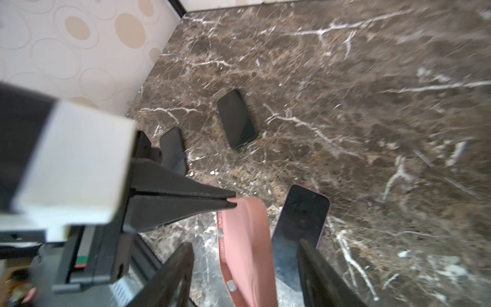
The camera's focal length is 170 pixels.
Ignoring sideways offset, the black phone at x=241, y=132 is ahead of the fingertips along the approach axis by 31.6 cm.
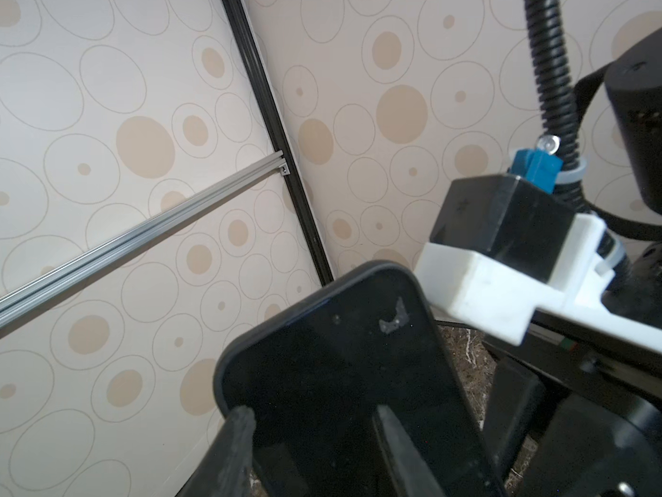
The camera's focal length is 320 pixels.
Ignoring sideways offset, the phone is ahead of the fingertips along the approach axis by 1.7 cm.
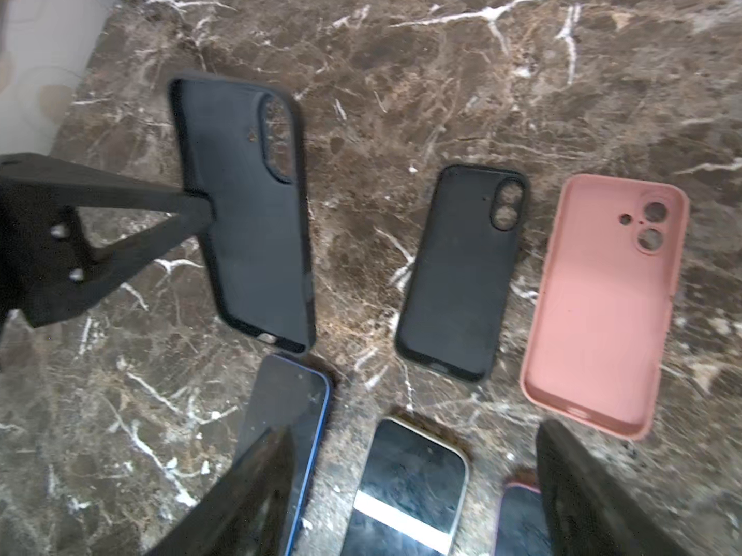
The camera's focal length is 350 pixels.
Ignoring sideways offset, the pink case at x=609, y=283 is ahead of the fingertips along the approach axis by 13.0 cm.
